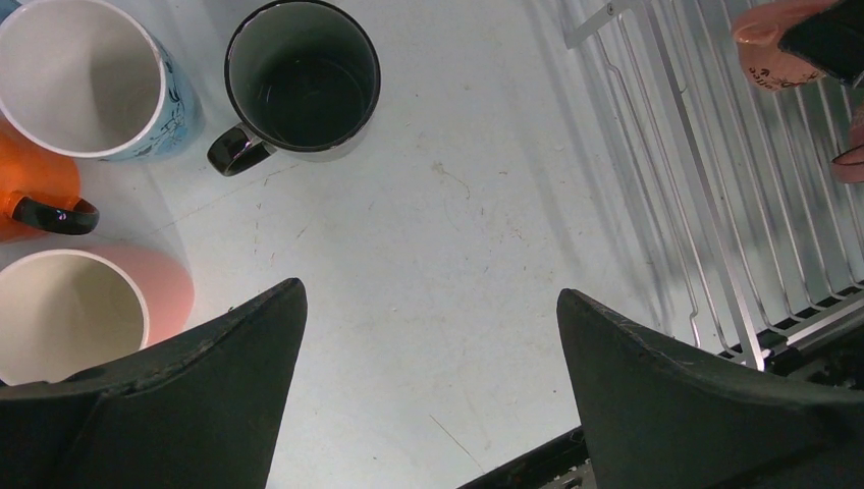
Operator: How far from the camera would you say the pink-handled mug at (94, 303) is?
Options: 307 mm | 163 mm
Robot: 307 mm
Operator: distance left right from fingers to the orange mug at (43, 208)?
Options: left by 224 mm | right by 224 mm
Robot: left by 224 mm
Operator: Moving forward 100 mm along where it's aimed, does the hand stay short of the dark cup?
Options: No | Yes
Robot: Yes
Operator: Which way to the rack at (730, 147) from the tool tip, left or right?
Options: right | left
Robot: right
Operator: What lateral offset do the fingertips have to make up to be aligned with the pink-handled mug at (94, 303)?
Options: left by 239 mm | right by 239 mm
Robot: left by 239 mm
